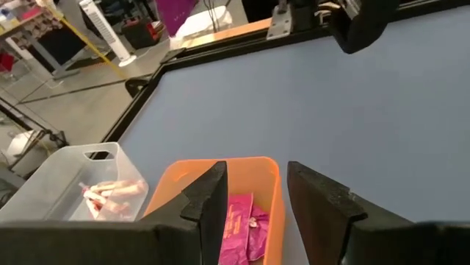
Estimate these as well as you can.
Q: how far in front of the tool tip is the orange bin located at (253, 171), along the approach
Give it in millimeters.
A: Looks like 116 mm.
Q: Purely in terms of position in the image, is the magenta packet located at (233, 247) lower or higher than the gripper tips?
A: The magenta packet located at (233, 247) is lower in the image.
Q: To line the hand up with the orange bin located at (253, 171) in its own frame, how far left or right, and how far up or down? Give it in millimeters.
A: The gripper should go 6 mm to the right and 61 mm down.
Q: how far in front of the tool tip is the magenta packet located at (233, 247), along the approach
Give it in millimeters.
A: Looks like 83 mm.
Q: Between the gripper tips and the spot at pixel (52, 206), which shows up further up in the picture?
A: The gripper tips are further up in the picture.
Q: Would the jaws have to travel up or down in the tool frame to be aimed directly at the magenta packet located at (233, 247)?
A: Move down.
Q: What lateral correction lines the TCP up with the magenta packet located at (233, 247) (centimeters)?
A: Probably 1.3 cm to the left.
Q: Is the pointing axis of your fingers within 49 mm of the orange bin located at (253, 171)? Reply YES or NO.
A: NO
